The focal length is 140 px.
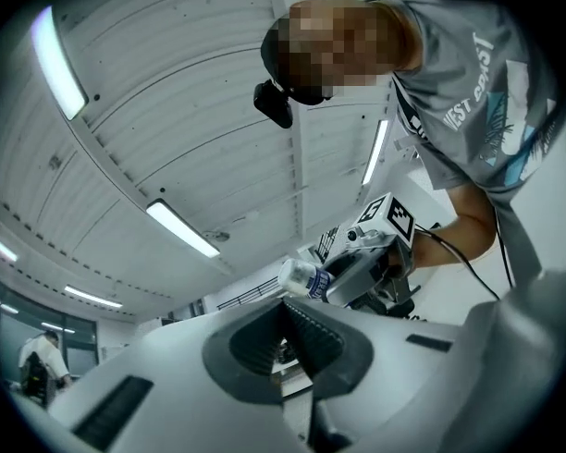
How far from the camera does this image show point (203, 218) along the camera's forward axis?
76.24 inches

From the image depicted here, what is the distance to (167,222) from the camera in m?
1.248

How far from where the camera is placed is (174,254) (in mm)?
2138

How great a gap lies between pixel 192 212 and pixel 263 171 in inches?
45.16

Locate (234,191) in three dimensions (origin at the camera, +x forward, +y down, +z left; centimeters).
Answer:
(189.5, -49.6, 69.1)

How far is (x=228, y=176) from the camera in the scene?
1.666 m

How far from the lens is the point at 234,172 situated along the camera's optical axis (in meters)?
1.668

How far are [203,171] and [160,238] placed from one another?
4.213 feet

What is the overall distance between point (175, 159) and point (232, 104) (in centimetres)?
80.2

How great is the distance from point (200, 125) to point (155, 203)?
2.833 ft

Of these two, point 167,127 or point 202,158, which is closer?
point 167,127

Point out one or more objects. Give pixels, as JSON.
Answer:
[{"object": "bottle", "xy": [305, 279]}]

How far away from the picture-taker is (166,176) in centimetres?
122.0

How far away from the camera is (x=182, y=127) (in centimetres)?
97.8

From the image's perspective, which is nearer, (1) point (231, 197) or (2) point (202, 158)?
(2) point (202, 158)

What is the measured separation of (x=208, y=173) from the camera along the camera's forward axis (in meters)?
1.490

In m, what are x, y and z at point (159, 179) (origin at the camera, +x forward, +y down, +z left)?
(1.192, -0.519, 1.354)
